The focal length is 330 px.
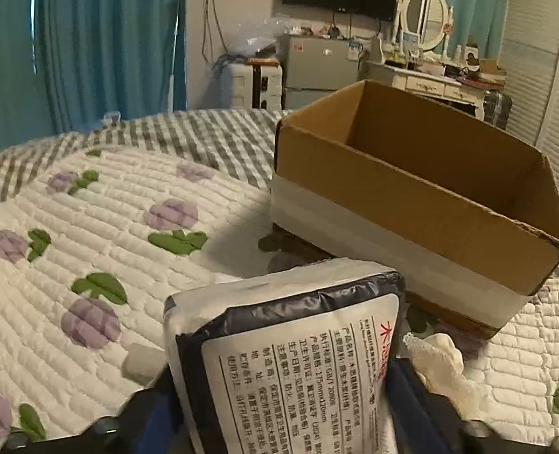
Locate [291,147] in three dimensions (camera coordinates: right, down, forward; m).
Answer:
(0.008, -0.055, 0.225)

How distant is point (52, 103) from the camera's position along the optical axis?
1.64 metres

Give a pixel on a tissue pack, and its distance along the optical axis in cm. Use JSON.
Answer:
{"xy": [293, 396], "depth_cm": 8.6}

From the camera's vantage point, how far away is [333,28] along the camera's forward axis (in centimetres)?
162.6

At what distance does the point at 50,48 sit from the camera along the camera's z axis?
1441mm

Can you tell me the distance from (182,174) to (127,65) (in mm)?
1874

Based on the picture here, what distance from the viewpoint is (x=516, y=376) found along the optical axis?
190mm

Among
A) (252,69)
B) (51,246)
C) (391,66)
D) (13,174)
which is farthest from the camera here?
(391,66)

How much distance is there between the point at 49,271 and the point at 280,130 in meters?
0.22

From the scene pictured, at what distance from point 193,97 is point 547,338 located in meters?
2.10

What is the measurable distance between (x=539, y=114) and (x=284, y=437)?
2611mm

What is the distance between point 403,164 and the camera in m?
0.37

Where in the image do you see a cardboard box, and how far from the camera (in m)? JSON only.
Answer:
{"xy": [422, 213], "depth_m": 0.193}

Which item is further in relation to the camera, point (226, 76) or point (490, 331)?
point (226, 76)

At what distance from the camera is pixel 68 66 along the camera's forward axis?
1585 millimetres

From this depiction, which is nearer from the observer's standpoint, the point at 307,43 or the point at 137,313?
the point at 137,313

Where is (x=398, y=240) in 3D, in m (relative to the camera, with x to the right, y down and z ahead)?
(0.079, 0.008, 0.212)

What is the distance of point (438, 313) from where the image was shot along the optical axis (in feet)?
0.77

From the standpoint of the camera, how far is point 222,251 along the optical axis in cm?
27.0
